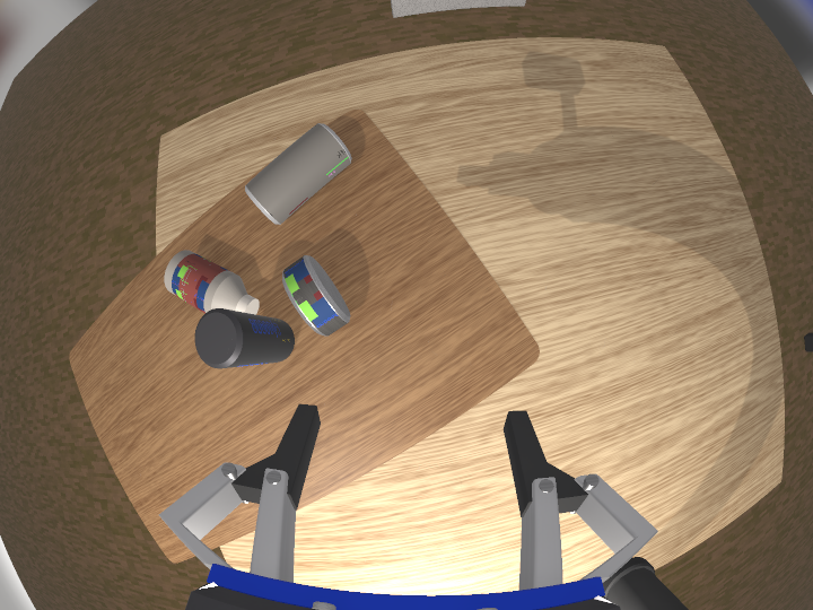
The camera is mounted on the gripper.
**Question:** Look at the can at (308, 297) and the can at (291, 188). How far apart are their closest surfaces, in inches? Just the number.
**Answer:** 2.5

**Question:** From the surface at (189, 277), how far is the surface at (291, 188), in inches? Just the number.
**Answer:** 6.3

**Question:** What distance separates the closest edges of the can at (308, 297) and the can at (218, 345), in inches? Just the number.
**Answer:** 1.5

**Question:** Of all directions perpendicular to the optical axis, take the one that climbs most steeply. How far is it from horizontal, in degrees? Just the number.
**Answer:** 7

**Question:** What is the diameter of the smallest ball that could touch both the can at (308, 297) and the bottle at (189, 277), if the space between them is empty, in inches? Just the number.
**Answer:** 1.9

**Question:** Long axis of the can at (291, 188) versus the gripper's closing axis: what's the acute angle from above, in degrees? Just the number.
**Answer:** 44

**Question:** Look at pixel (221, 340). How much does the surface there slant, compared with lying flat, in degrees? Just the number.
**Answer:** 0

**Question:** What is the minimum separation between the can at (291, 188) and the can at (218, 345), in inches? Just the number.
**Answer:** 4.3

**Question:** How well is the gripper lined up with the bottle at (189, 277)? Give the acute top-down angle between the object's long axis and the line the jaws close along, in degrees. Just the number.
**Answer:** 22

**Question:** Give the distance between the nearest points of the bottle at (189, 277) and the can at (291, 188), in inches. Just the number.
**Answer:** 3.0

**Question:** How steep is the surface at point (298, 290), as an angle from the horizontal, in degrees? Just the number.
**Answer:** 3

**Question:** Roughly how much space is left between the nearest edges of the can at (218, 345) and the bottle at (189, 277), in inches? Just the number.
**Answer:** 0.2

